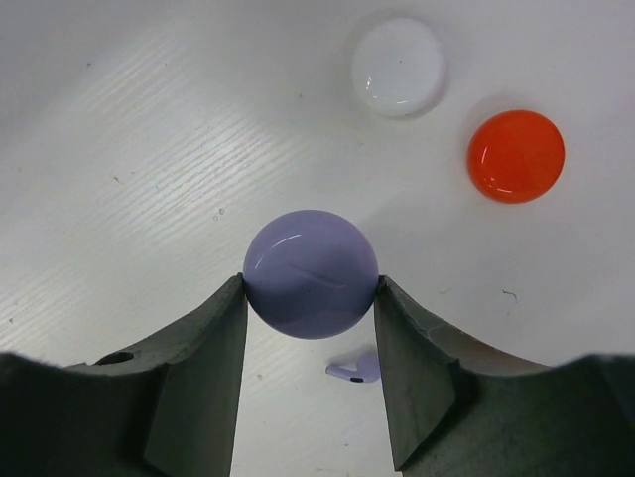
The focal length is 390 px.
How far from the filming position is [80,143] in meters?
0.232

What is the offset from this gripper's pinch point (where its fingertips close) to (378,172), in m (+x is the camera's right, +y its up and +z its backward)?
(0.037, 0.055, -0.073)

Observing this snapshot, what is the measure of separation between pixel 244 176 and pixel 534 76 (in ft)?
0.564

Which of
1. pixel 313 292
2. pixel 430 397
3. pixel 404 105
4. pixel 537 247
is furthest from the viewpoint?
pixel 537 247

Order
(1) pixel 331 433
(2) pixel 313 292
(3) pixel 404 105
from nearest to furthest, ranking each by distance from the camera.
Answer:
(2) pixel 313 292 → (3) pixel 404 105 → (1) pixel 331 433

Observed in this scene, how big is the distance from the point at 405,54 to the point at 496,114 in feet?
0.191

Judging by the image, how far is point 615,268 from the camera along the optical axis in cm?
22.1

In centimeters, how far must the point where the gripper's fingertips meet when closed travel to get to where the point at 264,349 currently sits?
10.7

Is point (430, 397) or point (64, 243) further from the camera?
point (64, 243)

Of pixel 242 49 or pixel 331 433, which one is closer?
pixel 242 49

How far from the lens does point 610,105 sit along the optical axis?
0.211 meters

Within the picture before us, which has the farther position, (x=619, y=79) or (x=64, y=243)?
(x=64, y=243)

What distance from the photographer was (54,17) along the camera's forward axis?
0.224 metres

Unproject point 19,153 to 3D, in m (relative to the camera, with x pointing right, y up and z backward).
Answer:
(-0.183, 0.053, -0.235)

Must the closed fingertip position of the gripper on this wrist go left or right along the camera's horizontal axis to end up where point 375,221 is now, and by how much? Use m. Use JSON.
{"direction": "right", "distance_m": 0.036}

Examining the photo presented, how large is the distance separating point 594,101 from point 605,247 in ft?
0.269

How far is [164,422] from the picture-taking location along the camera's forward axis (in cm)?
6.0

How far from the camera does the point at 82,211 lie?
23.6 cm

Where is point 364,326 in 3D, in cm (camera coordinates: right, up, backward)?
(2.8, -5.2, -23.4)

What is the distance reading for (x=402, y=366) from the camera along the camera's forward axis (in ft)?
0.315

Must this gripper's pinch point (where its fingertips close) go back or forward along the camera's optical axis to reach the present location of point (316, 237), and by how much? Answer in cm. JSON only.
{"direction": "back", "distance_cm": 2.0}

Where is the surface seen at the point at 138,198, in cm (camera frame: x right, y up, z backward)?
(-10.8, 2.5, -23.3)

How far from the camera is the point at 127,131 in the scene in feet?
0.751

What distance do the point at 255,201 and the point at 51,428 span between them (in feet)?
0.638

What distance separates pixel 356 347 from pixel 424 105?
0.143 m

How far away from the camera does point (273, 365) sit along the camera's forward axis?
0.787ft

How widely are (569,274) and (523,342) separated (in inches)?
1.86
